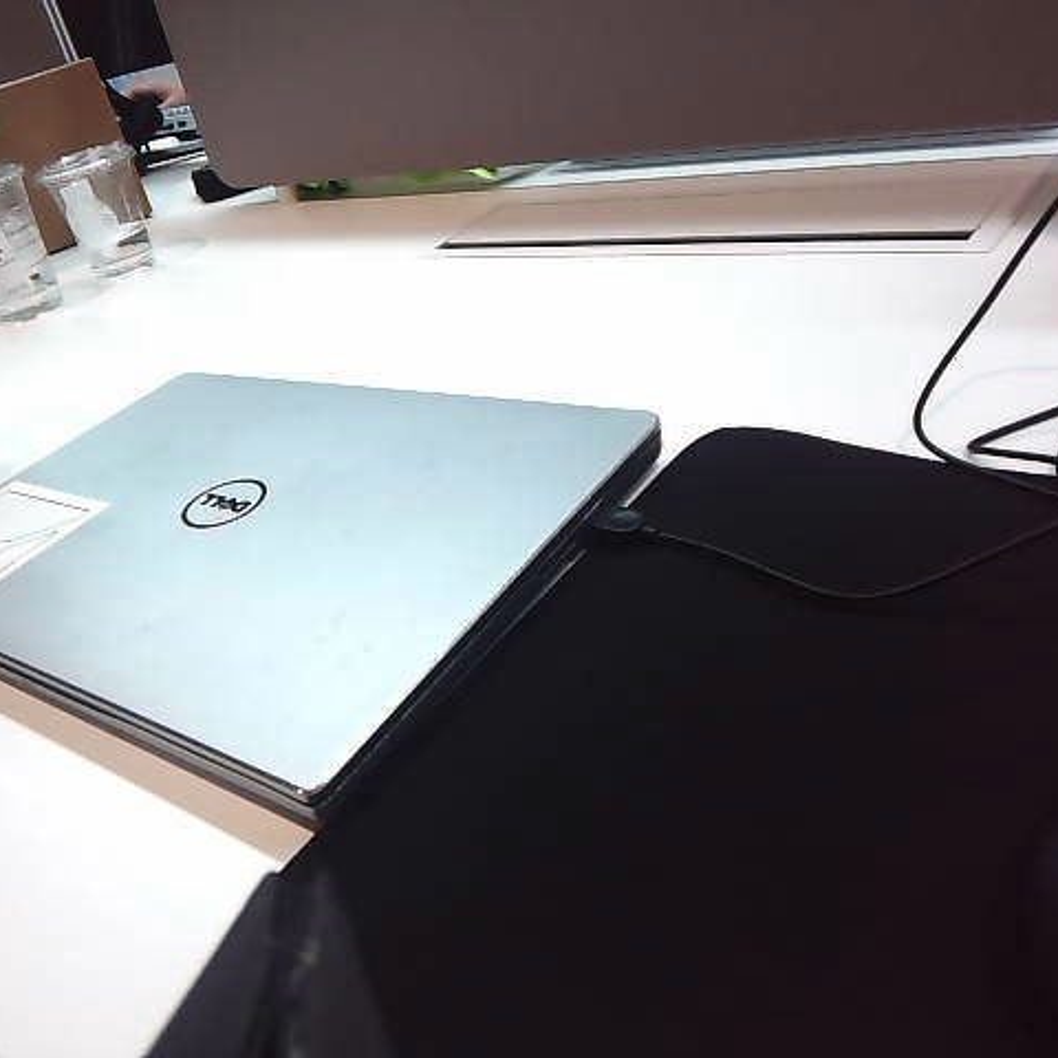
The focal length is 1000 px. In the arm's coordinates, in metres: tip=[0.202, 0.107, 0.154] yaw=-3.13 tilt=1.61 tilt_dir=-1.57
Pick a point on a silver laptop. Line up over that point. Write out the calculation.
Silver laptop: pixel (272, 552)
Where the gripper would land: below the picture
Gap right in the picture ≈ -0.073 m
Gap up in the picture ≈ 0.280 m
Picture right, in the arm's axes = (cos(yaw), sin(yaw)) = (cos(-3.13), sin(-3.13)) = (-1.000, -0.012)
Picture up, in the arm's axes = (-sin(yaw), cos(yaw)) = (0.012, -1.000)
Move = gap right · picture right + gap up · picture up = -0.073 · (-1.000, -0.012) + 0.280 · (0.012, -1.000) = (0.076, -0.279) m
Goal = tip + move = (0.202, 0.107) + (0.076, -0.279) = (0.278, -0.172) m
Length of the move = √(0.076² + (-0.279)²) = 0.289 m
Lined up already (within 0.02 m)? 0.289 ≥ 0.02, so no
